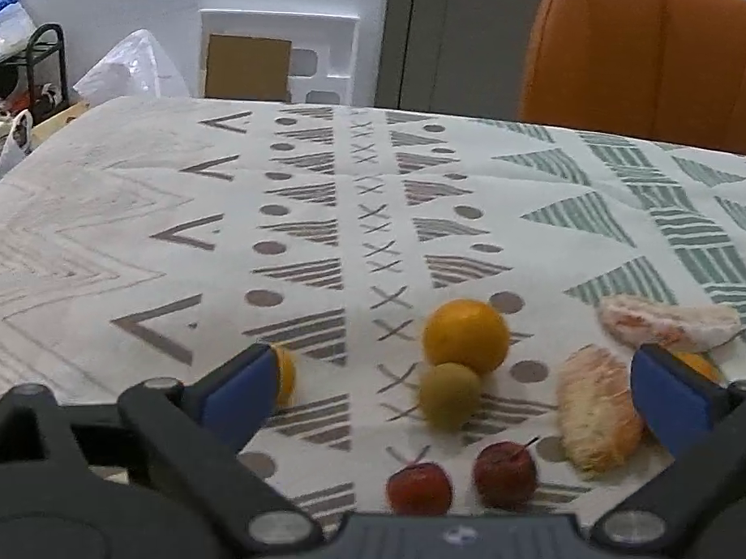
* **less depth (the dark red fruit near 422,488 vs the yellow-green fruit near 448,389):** the dark red fruit
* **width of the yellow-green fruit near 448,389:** 26mm
